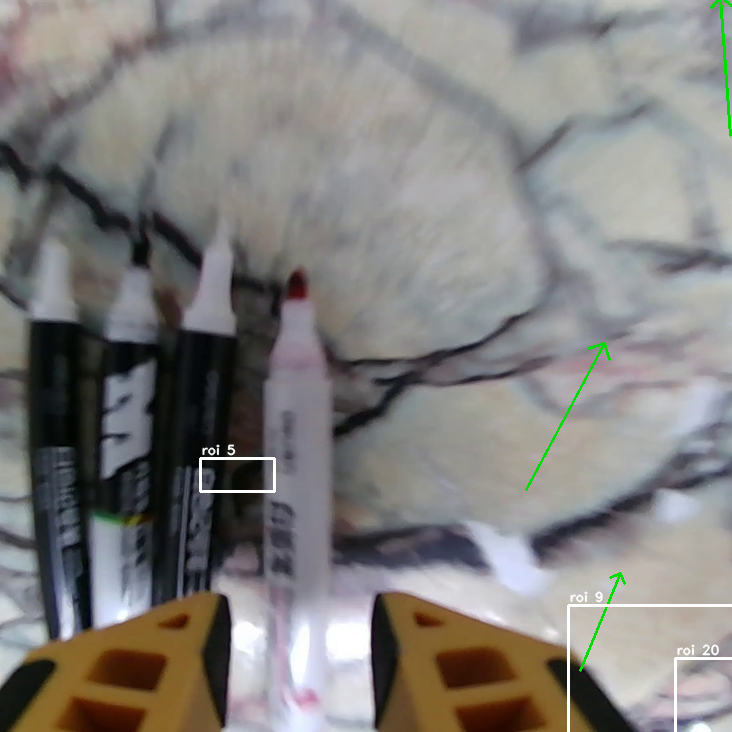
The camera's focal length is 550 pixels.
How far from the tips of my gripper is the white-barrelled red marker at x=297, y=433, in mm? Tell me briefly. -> The distance from the fingertips to the white-barrelled red marker at x=297, y=433 is 40 mm.
